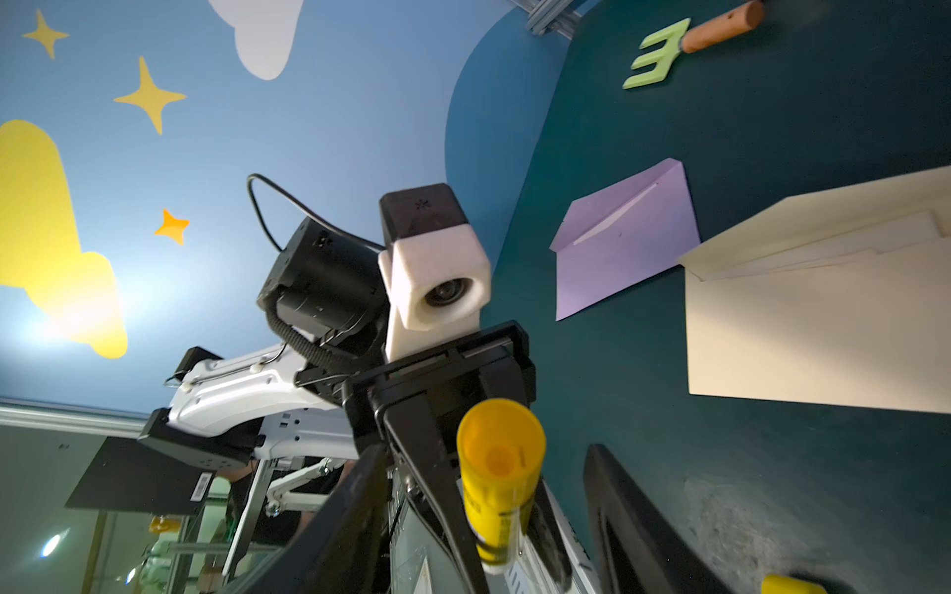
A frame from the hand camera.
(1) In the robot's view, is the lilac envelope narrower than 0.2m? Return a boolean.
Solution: True
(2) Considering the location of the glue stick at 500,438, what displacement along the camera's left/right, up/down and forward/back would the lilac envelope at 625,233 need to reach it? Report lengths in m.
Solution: Left: 0.177m, down: 0.095m, back: 0.311m
